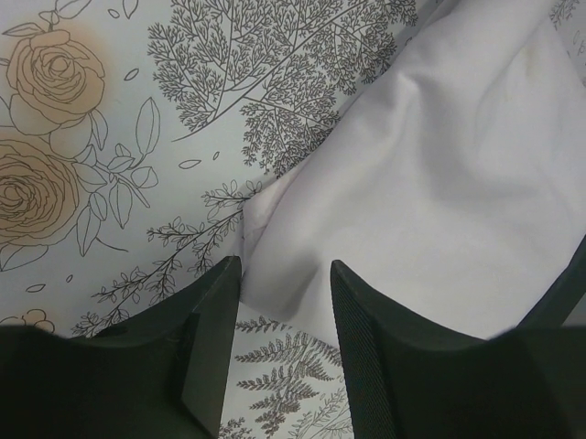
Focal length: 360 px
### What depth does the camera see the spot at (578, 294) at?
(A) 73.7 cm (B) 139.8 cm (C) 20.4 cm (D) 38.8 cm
(D)

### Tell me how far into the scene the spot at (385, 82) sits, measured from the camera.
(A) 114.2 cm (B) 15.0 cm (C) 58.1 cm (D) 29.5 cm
(B)

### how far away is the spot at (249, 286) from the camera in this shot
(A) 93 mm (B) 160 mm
(B)

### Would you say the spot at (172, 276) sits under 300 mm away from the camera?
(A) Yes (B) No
(A)

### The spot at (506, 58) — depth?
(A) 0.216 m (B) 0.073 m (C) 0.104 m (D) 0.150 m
(D)

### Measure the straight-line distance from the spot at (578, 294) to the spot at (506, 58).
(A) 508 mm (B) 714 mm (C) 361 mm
(C)

